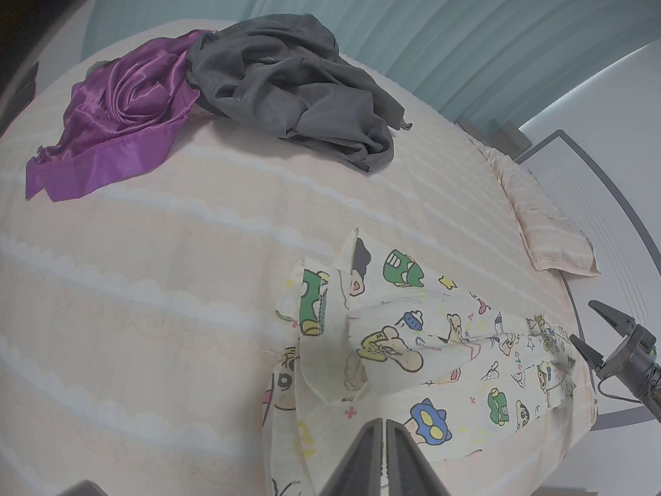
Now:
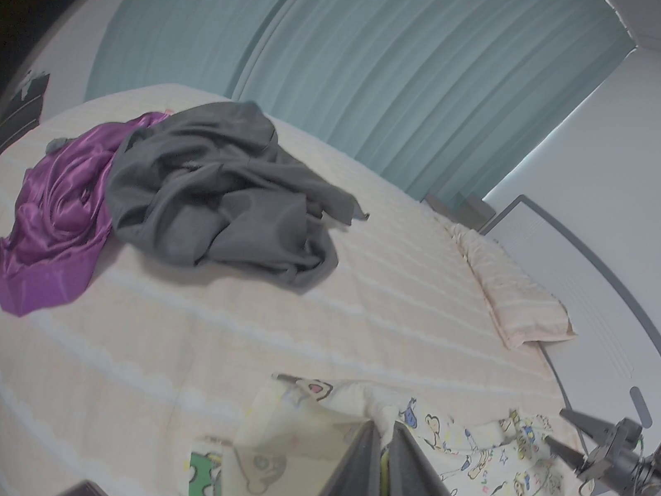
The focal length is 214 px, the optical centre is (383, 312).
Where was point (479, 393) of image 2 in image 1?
[511, 292]
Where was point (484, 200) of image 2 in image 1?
[520, 129]
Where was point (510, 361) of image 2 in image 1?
[536, 279]
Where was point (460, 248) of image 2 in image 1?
[495, 171]
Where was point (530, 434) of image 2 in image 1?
[553, 337]
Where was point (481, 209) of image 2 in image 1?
[517, 138]
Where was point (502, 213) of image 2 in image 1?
[538, 146]
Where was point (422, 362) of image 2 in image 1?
[467, 250]
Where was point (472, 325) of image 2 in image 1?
[505, 237]
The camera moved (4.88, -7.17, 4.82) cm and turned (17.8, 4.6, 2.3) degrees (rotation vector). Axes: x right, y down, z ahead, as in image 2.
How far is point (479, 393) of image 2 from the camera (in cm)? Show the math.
In image 1: (511, 292)
Lens distortion: too large to triangulate
Depth ~ 34.6 cm
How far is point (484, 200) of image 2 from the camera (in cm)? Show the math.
In image 1: (520, 129)
Lens distortion: too large to triangulate
Depth ~ 138.4 cm
